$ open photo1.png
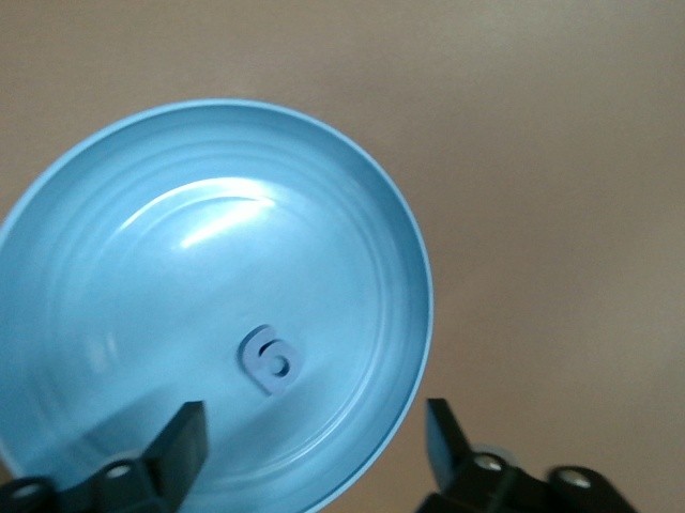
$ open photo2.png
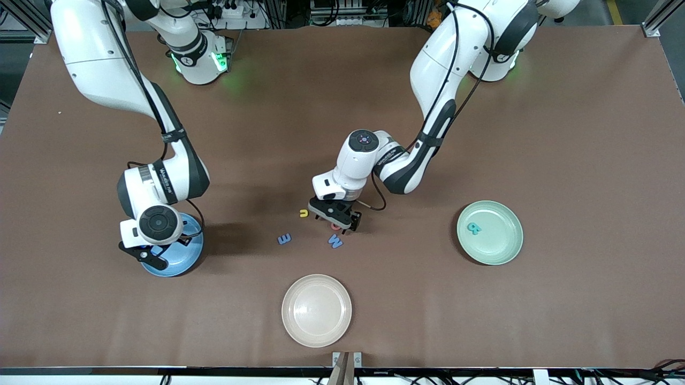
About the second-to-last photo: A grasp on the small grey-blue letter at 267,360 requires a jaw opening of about 0.9 inches.
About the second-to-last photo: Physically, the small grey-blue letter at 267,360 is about 1.3 inches in length.
